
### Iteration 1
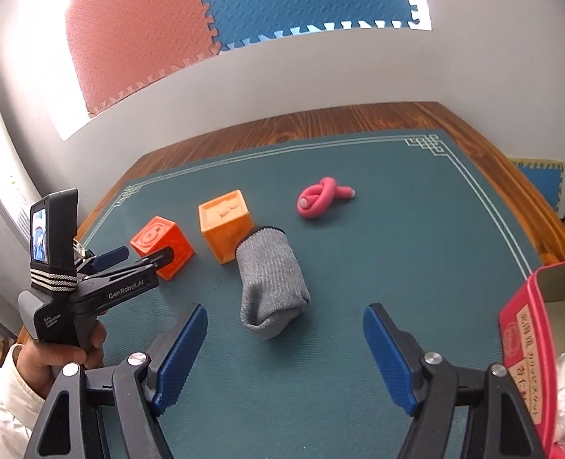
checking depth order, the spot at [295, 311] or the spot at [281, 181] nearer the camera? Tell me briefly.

The spot at [295, 311] is closer.

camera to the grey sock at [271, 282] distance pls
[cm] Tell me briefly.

About 19.0 centimeters from the camera.


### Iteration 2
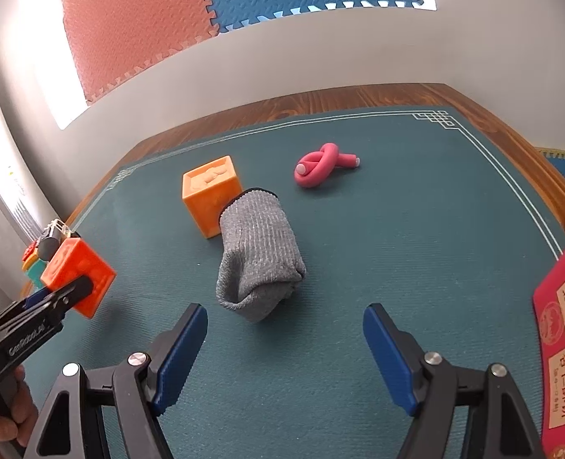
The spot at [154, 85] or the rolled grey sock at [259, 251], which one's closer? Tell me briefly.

I'd say the rolled grey sock at [259, 251].

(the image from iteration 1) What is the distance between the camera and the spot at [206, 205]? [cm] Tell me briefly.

Roughly 29.6 centimeters from the viewpoint.

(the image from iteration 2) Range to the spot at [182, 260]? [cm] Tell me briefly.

Roughly 24.3 centimeters from the viewpoint.

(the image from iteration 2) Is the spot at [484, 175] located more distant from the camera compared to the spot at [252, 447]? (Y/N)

Y

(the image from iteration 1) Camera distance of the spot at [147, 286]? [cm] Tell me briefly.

It's roughly 19.4 centimeters from the lens.

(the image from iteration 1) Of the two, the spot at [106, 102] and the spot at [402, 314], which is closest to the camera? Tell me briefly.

The nearer one is the spot at [402, 314].

